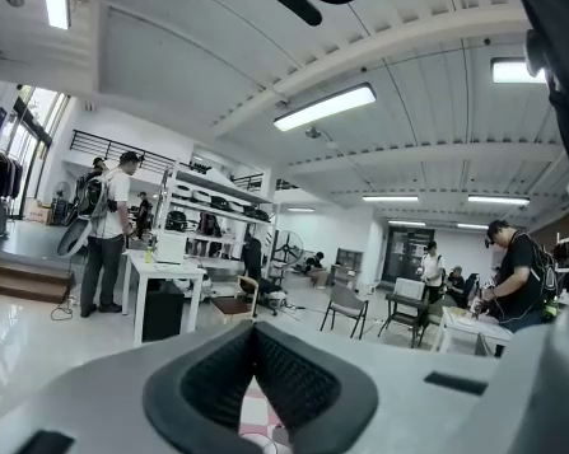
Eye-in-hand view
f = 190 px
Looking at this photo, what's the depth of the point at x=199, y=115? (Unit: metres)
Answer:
approx. 2.60 metres
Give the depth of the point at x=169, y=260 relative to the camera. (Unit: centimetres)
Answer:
approx. 145 centimetres
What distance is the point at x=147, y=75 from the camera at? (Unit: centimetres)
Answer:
approx. 162 centimetres
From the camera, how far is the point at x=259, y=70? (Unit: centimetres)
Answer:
approx. 170 centimetres
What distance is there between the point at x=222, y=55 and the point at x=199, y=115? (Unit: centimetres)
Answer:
approx. 134 centimetres
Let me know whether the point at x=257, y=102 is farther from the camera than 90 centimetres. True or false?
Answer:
true
